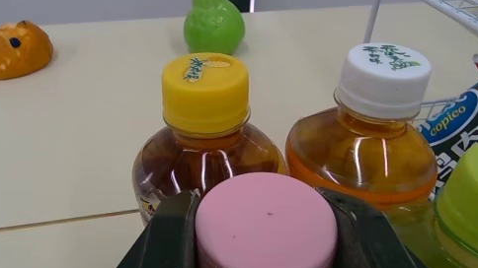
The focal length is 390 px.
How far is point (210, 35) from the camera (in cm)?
45.0
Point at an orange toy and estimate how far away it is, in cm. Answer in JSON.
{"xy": [10, 50], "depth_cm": 41.7}
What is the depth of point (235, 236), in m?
0.079
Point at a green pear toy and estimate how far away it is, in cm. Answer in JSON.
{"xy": [214, 23], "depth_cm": 44.6}
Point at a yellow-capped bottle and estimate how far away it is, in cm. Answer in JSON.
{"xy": [207, 144], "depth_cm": 13.8}
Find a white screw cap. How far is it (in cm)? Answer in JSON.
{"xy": [385, 77], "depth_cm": 13.0}
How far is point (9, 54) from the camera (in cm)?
41.7
